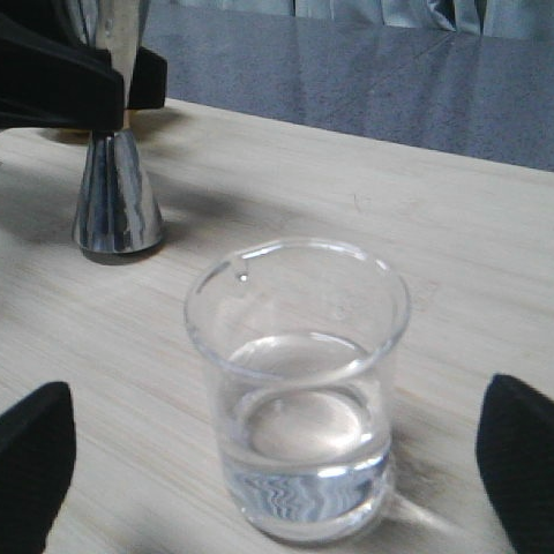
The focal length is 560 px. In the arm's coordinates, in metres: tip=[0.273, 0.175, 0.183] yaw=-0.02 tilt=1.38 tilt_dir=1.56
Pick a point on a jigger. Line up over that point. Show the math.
Jigger: pixel (117, 214)
Going straight down, the gripper lands at: (298, 538)
Offset right in the picture ≈ -0.070 m
Offset up in the picture ≈ 0.131 m
Picture right, in the arm's axes = (cos(yaw), sin(yaw)) = (cos(-0.02), sin(-0.02)) = (1.000, -0.020)
Picture up, in the arm's axes = (-sin(yaw), cos(yaw)) = (0.020, 1.000)
Move = offset right × picture right + offset up × picture up = -0.070 × (1.000, -0.020) + 0.131 × (0.020, 1.000) = (-0.067, 0.132) m
Target = tip + move = (0.273, 0.175) + (-0.067, 0.132) = (0.206, 0.307) m
Length of the move = √((-0.067)² + 0.132²) = 0.148 m
Lined up before the move (within 0.02 m)? 0.148 ≥ 0.02, so no
